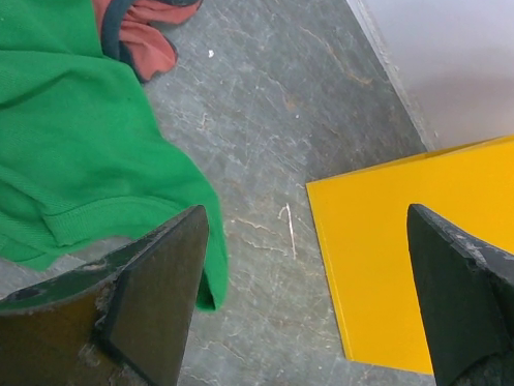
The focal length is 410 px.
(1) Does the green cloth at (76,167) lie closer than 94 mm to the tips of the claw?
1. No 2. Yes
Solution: 1
